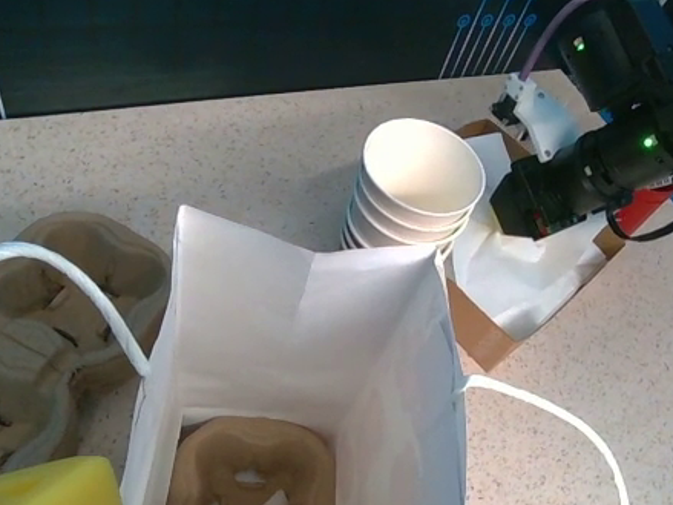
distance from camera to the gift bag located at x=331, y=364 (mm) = 324
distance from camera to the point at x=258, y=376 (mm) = 347
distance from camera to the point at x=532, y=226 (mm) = 484
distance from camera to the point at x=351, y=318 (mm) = 280
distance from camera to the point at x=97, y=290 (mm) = 164
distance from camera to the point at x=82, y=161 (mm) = 573
